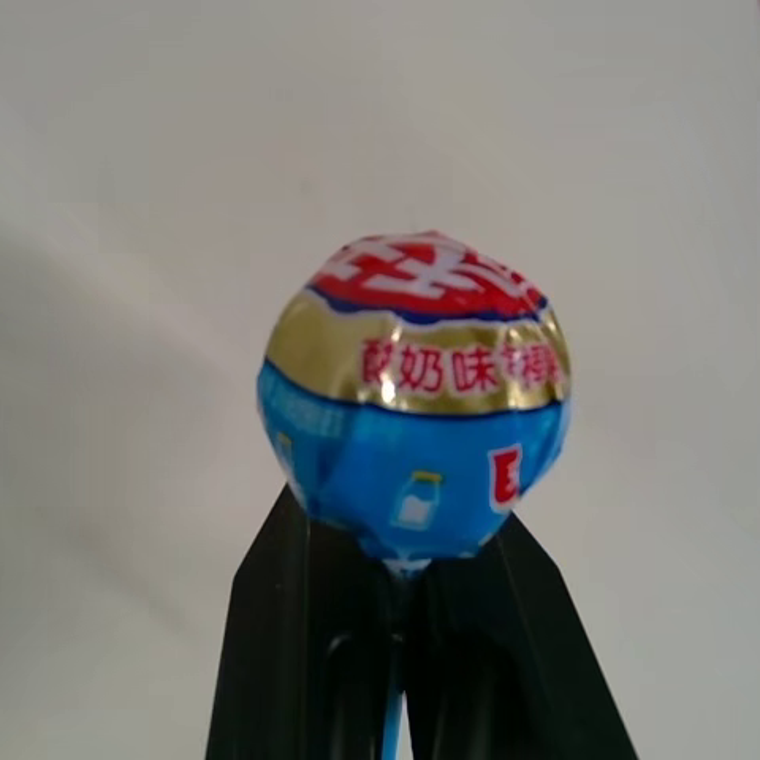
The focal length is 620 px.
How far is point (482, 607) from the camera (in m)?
0.06
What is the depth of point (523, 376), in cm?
6.2
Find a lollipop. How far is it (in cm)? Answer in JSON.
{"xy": [412, 383], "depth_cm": 5.9}
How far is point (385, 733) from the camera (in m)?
0.06
